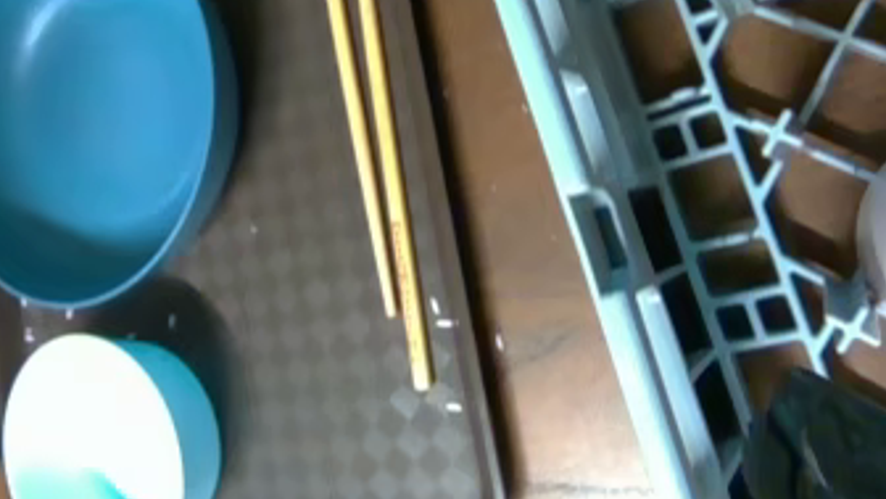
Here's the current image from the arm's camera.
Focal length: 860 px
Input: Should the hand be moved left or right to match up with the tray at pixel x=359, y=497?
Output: right
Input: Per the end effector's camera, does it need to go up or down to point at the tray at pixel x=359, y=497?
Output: down
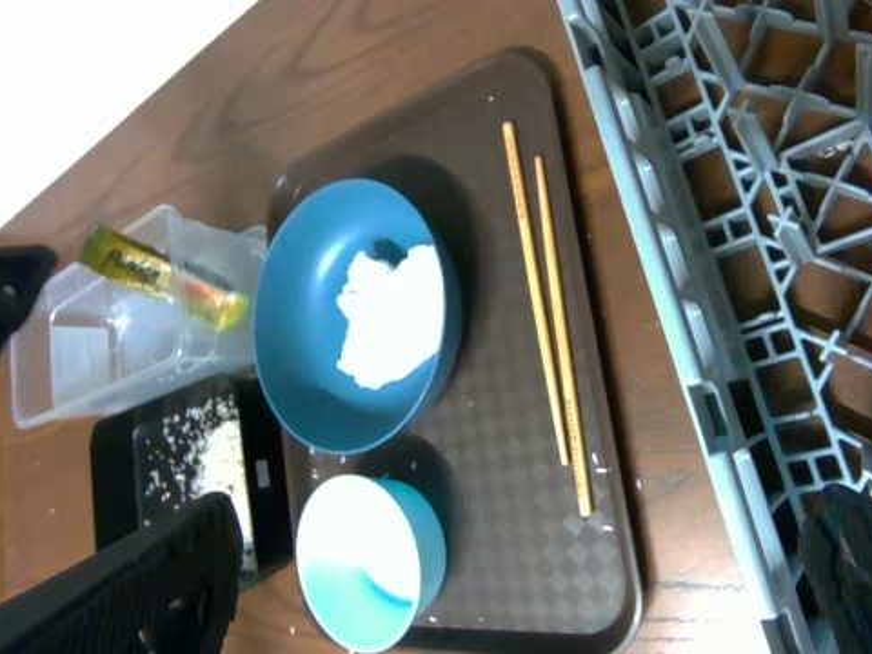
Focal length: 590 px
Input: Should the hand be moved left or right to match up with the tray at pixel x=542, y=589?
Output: right
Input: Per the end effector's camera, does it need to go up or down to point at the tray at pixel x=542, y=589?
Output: down
